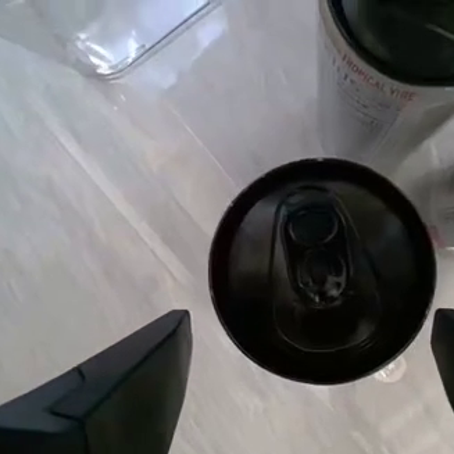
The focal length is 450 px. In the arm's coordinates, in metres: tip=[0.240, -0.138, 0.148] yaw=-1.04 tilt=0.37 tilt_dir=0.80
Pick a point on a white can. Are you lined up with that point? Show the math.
White can: at (382, 113)
Where the gripper would land: (318, 322)
Error right in the image ≈ 0.019 m
Error up in the image ≈ 0.060 m
Image right, in the arm's axes = (cos(yaw), sin(yaw)) = (cos(-1.04), sin(-1.04)) = (0.506, -0.862)
Image up, in the arm's axes = (-sin(yaw), cos(yaw)) = (0.862, 0.506)
Move = error right * image right + error up * image up = 0.019 * (0.506, -0.862) + 0.060 * (0.862, 0.506) = (0.061, 0.014) m
Goal = tip + move = (0.240, -0.138) + (0.061, 0.014) = (0.301, -0.124) m
Length of the move = sqrt(0.061^2 + 0.014^2) = 0.063 m
Lined up (within 0.02 m)? 0.063 >= 0.02, so no
